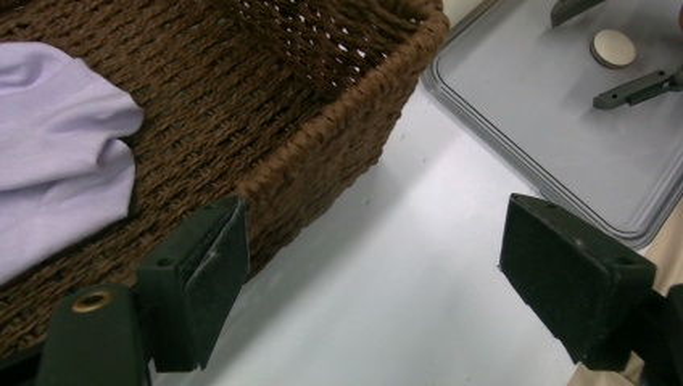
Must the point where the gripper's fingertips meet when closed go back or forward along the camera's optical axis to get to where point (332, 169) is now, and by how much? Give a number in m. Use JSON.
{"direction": "forward", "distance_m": 0.052}

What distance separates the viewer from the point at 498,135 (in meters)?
0.248

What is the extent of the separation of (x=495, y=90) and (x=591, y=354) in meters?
0.233

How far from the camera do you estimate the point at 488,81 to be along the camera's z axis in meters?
0.264

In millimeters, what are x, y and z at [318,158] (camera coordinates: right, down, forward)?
(-8, -12, 125)

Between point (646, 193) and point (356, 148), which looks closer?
point (356, 148)

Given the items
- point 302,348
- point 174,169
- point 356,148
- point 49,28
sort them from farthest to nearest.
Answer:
point 49,28
point 174,169
point 302,348
point 356,148

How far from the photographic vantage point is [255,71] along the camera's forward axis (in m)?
0.241

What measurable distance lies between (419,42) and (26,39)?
0.266 m

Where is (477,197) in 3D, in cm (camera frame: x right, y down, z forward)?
(9.2, 0.3, 23.4)

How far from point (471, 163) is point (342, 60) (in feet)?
0.386

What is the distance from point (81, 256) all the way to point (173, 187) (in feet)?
0.199

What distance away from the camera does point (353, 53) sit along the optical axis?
171 millimetres

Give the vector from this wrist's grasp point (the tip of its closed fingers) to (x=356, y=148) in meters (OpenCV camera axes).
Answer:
(-0.003, -0.028, 0.057)

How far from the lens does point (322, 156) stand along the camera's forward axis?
13.1 cm

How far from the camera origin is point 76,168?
7.22 inches

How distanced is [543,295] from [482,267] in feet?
0.485

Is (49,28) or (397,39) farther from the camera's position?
(49,28)

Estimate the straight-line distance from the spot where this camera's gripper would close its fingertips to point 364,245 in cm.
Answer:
10.6

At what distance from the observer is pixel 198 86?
234 millimetres

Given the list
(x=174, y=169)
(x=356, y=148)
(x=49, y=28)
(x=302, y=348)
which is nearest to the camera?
(x=356, y=148)

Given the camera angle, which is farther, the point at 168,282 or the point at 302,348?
the point at 302,348

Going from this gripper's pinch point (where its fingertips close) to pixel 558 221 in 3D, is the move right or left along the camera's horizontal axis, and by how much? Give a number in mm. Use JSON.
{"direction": "right", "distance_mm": 38}

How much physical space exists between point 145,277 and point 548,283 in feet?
0.273

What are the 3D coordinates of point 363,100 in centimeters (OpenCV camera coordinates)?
(0.7, -3.0, 11.3)

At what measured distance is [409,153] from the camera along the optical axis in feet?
0.781

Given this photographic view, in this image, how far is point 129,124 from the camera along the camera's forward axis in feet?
0.689
